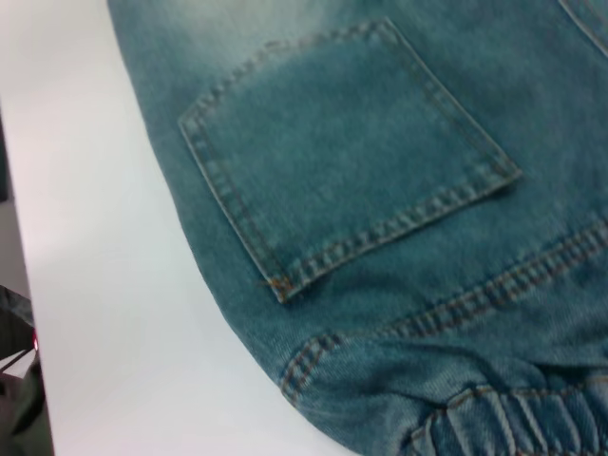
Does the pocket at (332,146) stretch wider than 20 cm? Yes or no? no
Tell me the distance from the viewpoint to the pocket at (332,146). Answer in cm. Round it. around 28 cm
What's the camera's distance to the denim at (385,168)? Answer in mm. around 272 mm
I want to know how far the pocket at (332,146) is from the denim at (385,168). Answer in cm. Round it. around 3 cm
